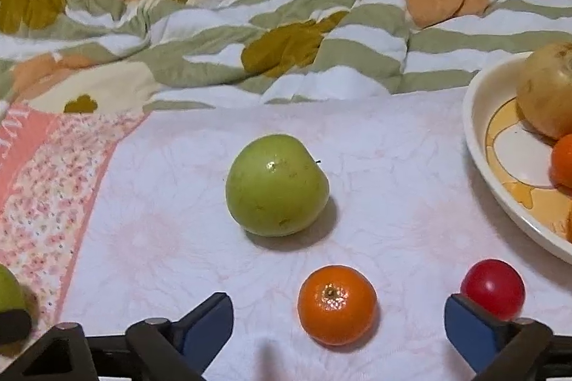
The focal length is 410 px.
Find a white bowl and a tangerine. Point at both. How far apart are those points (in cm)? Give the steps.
White bowl: pixel (517, 168), depth ≈ 24.5 cm
Tangerine: pixel (337, 304), depth ≈ 17.6 cm
Offset across the image ≈ 13.4 cm
Depth offset = 24.5 − 17.6 = 6.9 cm
Straight-line distance = √(offset across the image² + depth offset²) = √(13.4² + 6.9²) = 15.1 cm
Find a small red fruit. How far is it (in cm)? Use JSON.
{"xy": [493, 284], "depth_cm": 18.1}
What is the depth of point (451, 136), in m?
0.271
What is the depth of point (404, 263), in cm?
21.7
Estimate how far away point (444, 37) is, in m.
0.696
